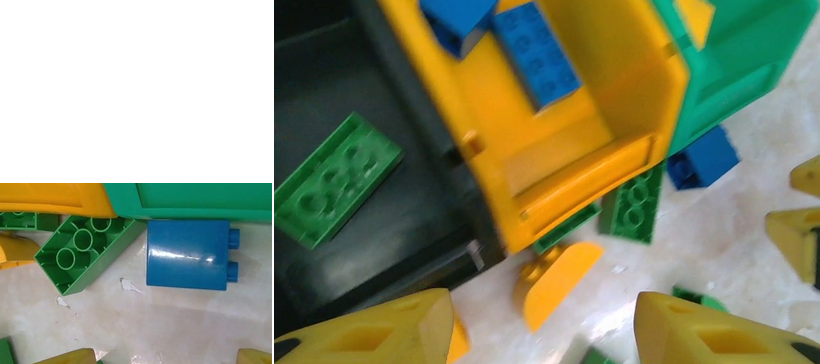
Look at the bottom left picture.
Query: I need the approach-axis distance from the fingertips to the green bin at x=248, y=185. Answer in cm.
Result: 3.5
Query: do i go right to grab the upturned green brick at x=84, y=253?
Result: no
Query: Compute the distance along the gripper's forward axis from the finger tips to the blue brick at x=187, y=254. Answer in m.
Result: 0.039
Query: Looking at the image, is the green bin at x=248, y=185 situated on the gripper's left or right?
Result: right
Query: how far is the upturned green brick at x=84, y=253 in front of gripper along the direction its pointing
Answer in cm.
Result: 7.1
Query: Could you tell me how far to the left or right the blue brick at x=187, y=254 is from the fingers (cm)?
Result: right 1.0
